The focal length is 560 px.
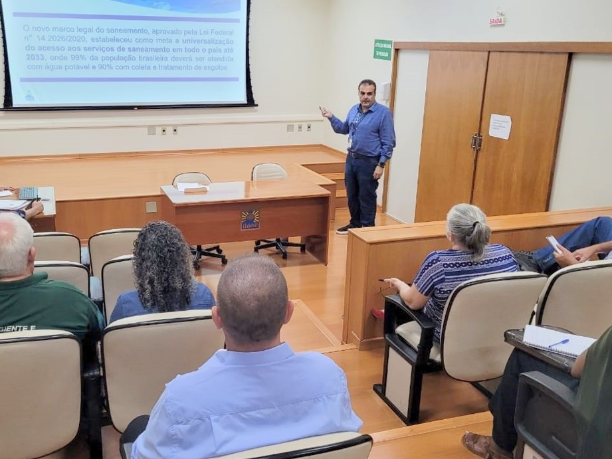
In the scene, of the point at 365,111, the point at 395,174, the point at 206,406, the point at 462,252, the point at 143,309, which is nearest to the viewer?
the point at 206,406

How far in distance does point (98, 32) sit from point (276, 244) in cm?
376

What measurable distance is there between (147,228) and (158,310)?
33 cm

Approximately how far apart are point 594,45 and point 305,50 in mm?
4726

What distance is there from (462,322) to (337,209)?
467 centimetres

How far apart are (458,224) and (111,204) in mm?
3943

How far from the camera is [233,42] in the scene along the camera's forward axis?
7602mm

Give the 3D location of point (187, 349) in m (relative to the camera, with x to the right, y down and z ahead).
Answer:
(-0.40, 0.41, 1.91)

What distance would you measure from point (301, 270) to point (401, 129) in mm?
2327

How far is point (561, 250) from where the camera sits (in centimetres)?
325

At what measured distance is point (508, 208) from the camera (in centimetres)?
485

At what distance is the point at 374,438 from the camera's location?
7.32 feet

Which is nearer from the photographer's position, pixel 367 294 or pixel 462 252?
pixel 462 252

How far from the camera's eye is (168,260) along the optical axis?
2065 mm

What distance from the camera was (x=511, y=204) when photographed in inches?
190

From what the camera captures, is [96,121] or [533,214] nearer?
[533,214]

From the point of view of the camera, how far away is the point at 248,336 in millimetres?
1221

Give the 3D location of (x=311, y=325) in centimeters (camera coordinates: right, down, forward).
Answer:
(4, 66, 387)

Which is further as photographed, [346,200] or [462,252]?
[346,200]

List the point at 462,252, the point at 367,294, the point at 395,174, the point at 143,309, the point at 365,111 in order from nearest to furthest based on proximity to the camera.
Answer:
1. the point at 143,309
2. the point at 462,252
3. the point at 367,294
4. the point at 365,111
5. the point at 395,174

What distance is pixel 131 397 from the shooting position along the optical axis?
1.95 metres

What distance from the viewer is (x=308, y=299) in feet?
14.5

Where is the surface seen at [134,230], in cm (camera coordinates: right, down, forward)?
(-100, 0, 329)
